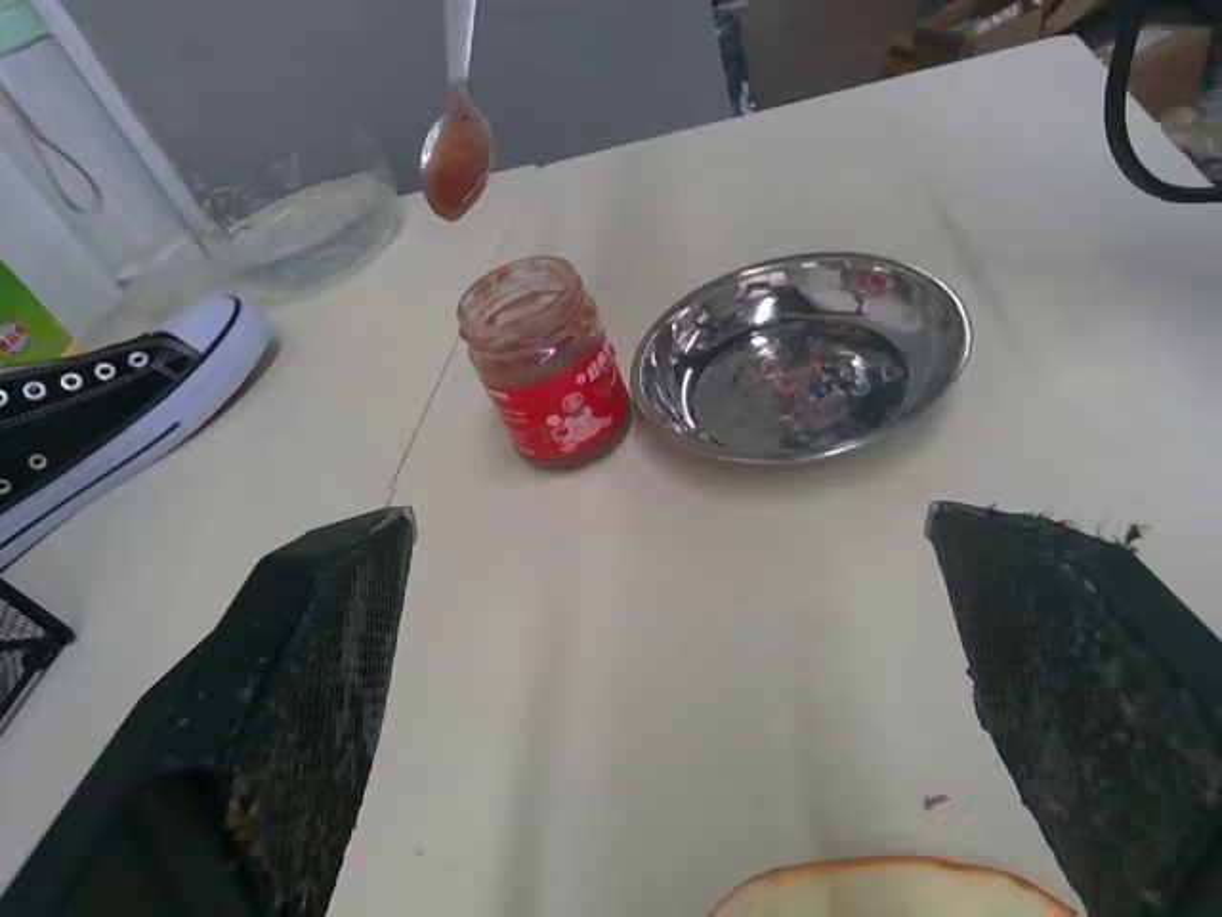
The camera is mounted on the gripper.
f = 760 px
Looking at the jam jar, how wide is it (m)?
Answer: 0.053 metres.
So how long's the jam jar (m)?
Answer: 0.091 metres.
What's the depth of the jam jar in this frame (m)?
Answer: 0.299 metres.
